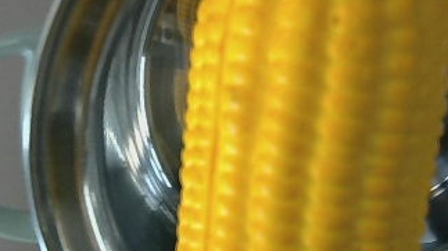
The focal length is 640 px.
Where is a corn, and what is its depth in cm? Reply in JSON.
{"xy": [322, 52], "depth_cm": 10.9}
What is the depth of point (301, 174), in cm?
11.5
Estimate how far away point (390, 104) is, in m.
0.112
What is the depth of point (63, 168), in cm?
19.4
